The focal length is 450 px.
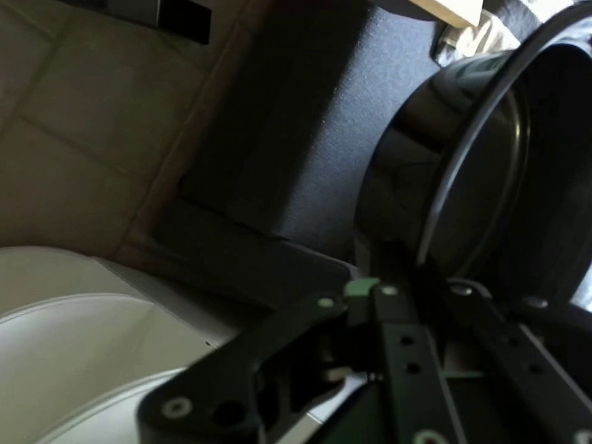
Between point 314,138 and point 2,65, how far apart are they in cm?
57.1

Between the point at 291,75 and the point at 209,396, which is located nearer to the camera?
the point at 209,396

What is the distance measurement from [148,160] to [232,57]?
0.329 metres

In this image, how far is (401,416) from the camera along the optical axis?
7.3cm

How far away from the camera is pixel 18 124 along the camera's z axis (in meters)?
0.863

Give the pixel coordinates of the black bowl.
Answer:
(497, 167)

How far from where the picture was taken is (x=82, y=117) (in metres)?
0.936

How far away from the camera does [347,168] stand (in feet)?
2.800

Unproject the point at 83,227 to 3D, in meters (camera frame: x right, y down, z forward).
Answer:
(-0.453, 0.013, 0.987)

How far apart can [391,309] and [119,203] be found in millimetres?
1006

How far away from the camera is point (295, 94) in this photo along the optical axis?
0.847m

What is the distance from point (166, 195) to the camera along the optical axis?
1.099m

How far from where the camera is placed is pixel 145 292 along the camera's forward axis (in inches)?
33.25

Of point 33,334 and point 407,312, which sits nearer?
point 407,312

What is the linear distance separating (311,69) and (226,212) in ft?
1.026

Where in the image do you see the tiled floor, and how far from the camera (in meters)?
(65, 155), 0.931 meters

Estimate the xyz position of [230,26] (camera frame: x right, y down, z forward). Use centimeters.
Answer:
(-15.6, -47.1, 110.0)

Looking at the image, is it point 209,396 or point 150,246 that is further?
point 150,246

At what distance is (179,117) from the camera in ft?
3.526
